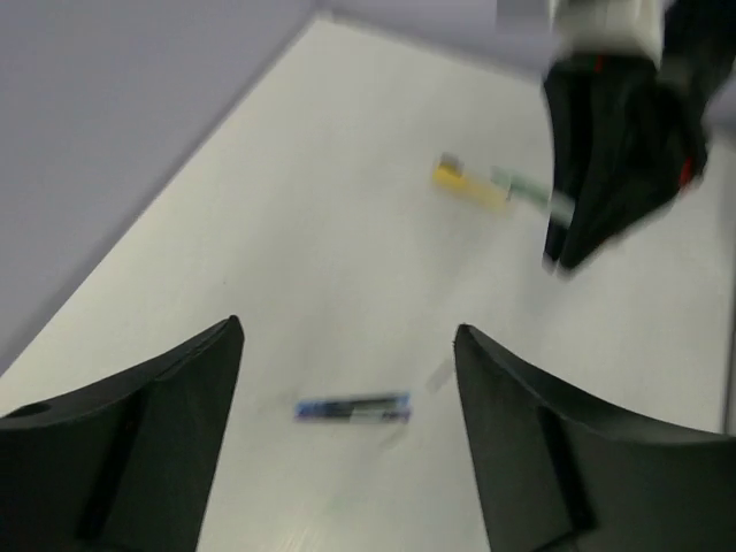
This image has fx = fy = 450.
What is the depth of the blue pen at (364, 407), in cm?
45.4
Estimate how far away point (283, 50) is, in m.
0.711
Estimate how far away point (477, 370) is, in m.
0.120
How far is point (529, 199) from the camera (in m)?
0.575
